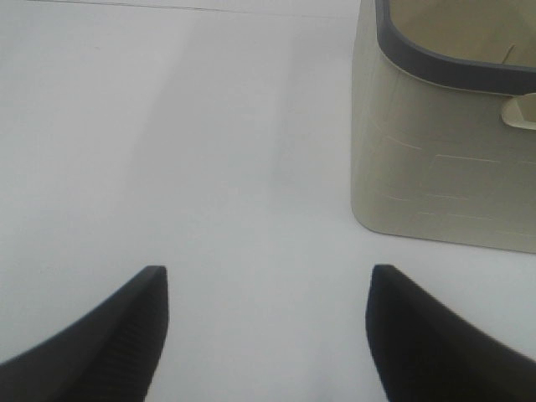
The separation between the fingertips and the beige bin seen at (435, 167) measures 10.3 inches.
